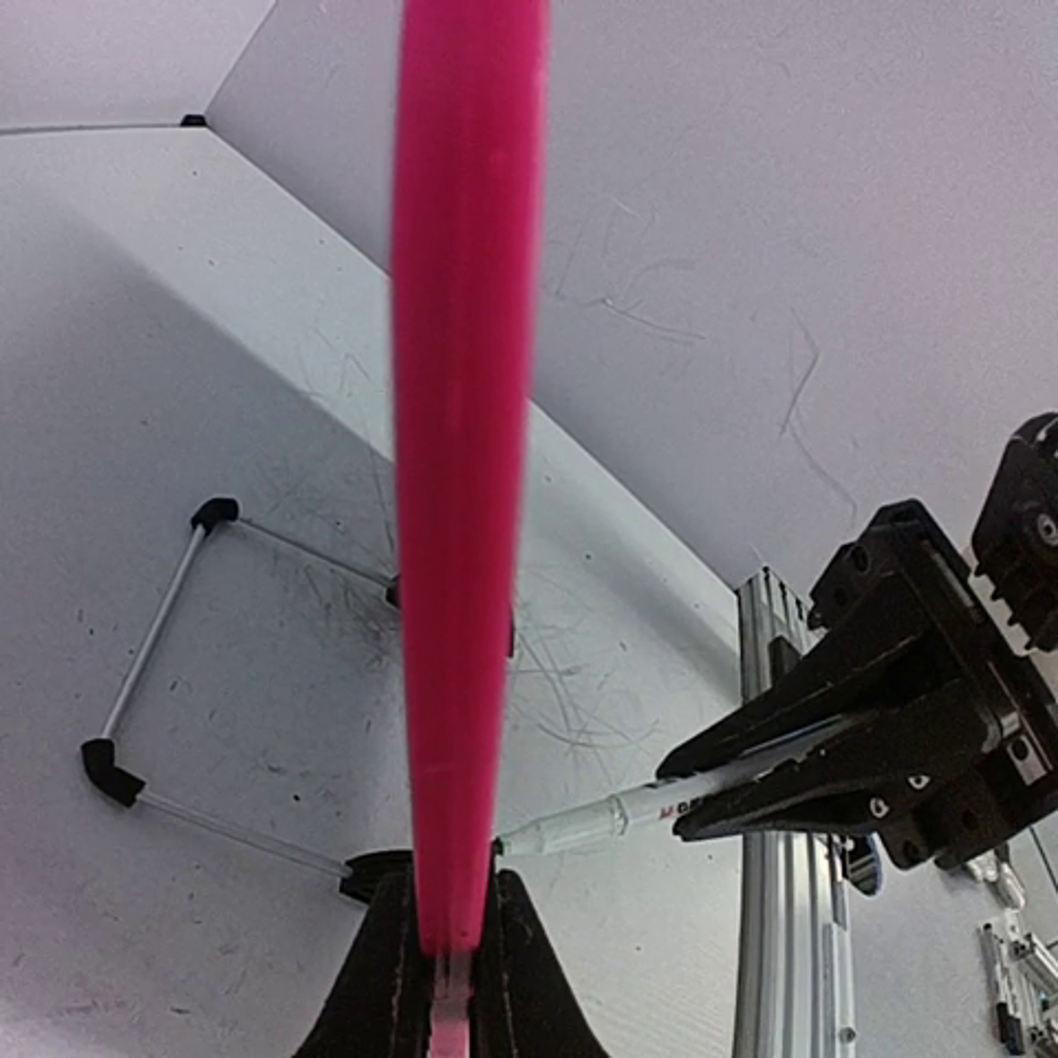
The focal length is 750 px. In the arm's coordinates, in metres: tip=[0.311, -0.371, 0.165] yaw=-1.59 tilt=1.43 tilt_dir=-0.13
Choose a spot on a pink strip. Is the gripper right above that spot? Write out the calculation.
Pink strip: at (468, 441)
Where the gripper would land: (143, 1048)
Error right in the picture: about -0.046 m, ignoring height (the point only appears right of the landing spot because of the viewpoint)
Error up in the picture: about -0.015 m, ignoring height (the point only appears above the landing spot because of the viewpoint)
Picture right, in the arm's axes = (cos(yaw), sin(yaw)) = (cos(-1.59), sin(-1.59)) = (-0.019, -1.000)
Picture up, in the arm's axes = (-sin(yaw), cos(yaw)) = (1.000, -0.019)
Move = error right * picture right + error up * picture up = -0.046 * (-0.019, -1.000) + (-0.015) * (1.000, -0.019) = (-0.014, 0.046) m
Target = tip + move = (0.311, -0.371) + (-0.014, 0.046) = (0.297, -0.325) m
Distance to move = sqrt((-0.014)^2 + 0.046^2) = 0.048 m
Lined up (within 0.02 m)? 0.048 >= 0.02, so no
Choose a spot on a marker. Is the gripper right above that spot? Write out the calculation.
Marker: at (596, 829)
Where the gripper would land: (143, 1048)
Error right in the picture: about 0.053 m
Error up in the picture: about 0.038 m
Picture right, in the arm's axes = (cos(yaw), sin(yaw)) = (cos(-1.59), sin(-1.59)) = (-0.019, -1.000)
Picture up, in the arm's axes = (-sin(yaw), cos(yaw)) = (1.000, -0.019)
Move = error right * picture right + error up * picture up = 0.053 * (-0.019, -1.000) + 0.038 * (1.000, -0.019) = (0.037, -0.054) m
Target = tip + move = (0.311, -0.371) + (0.037, -0.054) = (0.348, -0.425) m
Distance to move = sqrt(0.037^2 + (-0.054)^2) = 0.065 m
Lined up (within 0.02 m)? 0.065 >= 0.02, so no
